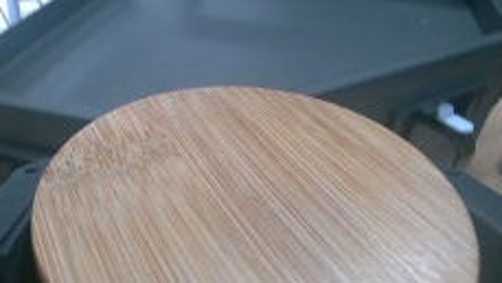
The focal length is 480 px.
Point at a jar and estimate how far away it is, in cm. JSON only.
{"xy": [255, 255], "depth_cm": 6.5}
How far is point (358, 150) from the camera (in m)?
0.084
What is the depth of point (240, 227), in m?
0.069
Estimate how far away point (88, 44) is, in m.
0.277
